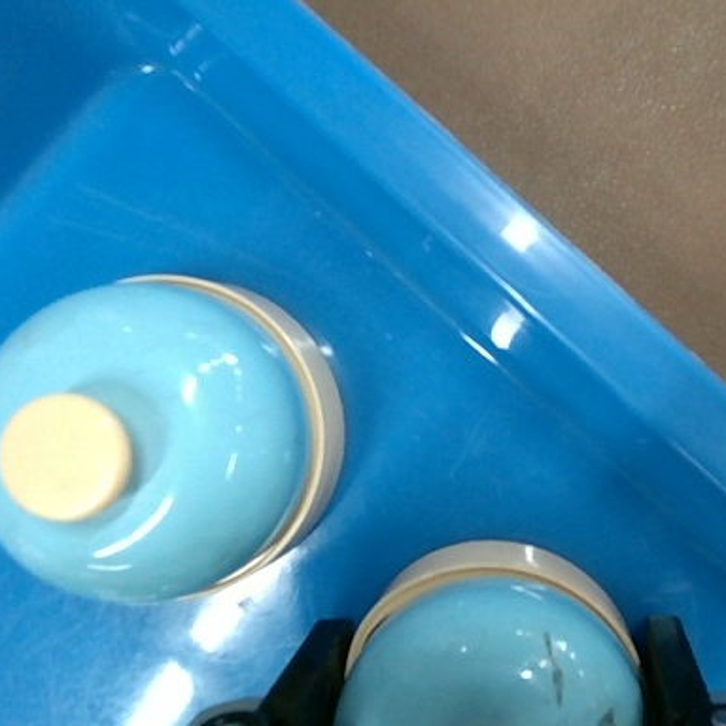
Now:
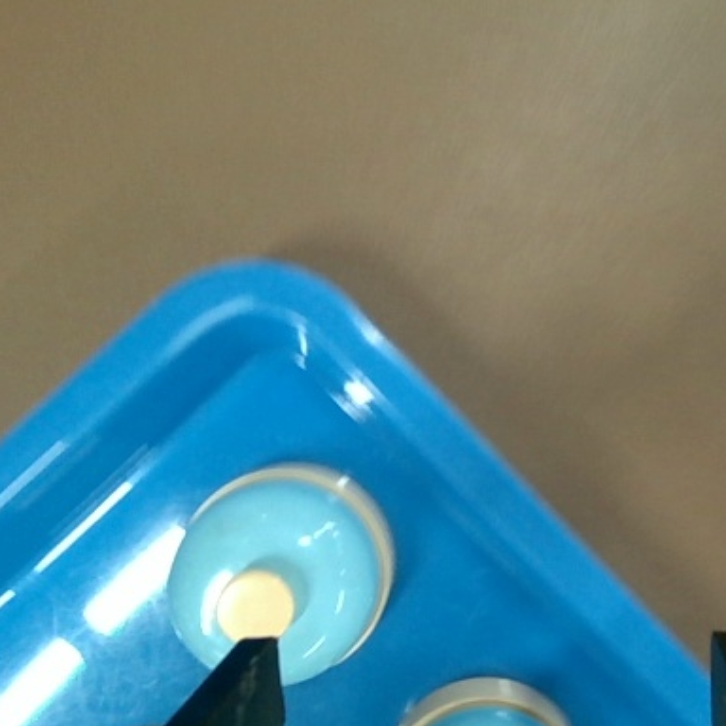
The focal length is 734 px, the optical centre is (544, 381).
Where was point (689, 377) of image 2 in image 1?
out of view
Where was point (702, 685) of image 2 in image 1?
out of view
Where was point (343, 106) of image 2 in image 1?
out of view
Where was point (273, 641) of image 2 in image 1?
on the gripper
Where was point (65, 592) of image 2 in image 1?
out of view
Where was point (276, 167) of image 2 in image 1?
out of view
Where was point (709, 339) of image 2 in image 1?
out of view
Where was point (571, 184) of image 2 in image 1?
out of view
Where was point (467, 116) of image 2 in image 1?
out of view
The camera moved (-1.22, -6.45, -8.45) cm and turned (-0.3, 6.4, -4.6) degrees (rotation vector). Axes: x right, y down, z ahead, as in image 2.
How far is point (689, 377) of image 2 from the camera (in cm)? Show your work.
Same point in image 1: out of view, so can't triangulate
Depth by eye ≈ 24.6 cm
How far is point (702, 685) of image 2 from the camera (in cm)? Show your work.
Same point in image 1: out of view, so can't triangulate
Depth by eye ≈ 21.6 cm
